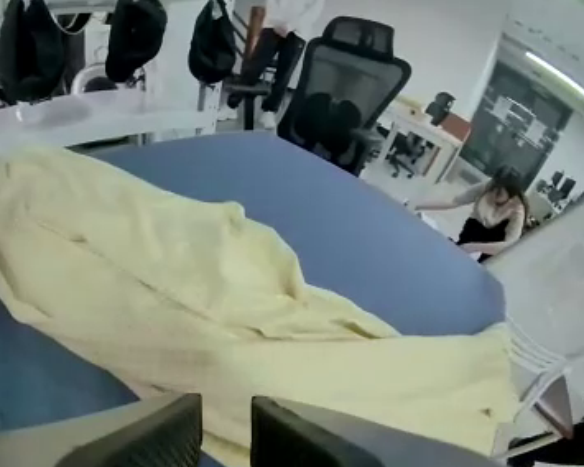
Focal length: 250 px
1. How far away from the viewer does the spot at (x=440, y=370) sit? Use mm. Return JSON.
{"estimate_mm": 181}
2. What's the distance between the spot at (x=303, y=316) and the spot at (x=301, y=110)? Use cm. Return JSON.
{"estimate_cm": 129.4}
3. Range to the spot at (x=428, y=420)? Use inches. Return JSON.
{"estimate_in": 6.1}
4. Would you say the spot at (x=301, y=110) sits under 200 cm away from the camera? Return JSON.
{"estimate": true}
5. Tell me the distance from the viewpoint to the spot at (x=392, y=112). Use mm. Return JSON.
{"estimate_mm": 1536}
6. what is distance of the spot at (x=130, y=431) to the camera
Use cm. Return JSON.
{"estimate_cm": 5.0}
